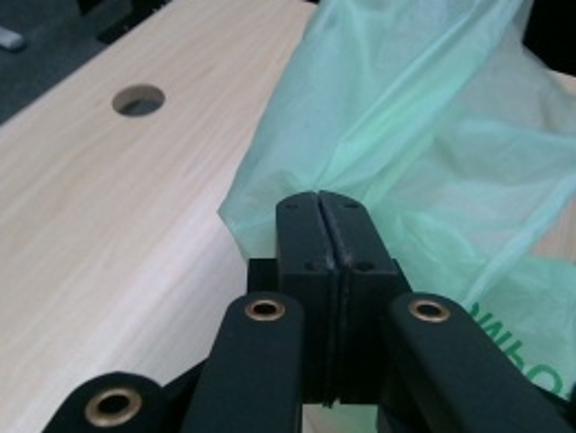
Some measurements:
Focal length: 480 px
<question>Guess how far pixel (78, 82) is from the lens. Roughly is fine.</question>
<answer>Roughly 18in from the viewpoint.</answer>
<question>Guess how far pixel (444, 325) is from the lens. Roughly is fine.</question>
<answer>Roughly 3in from the viewpoint.</answer>
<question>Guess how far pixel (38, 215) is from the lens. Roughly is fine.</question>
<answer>Roughly 14in from the viewpoint.</answer>
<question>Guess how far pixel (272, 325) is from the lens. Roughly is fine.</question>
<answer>Roughly 3in from the viewpoint.</answer>
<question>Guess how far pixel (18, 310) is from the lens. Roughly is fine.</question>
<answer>Roughly 12in from the viewpoint.</answer>
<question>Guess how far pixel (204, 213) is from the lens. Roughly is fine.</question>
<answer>Roughly 14in from the viewpoint.</answer>
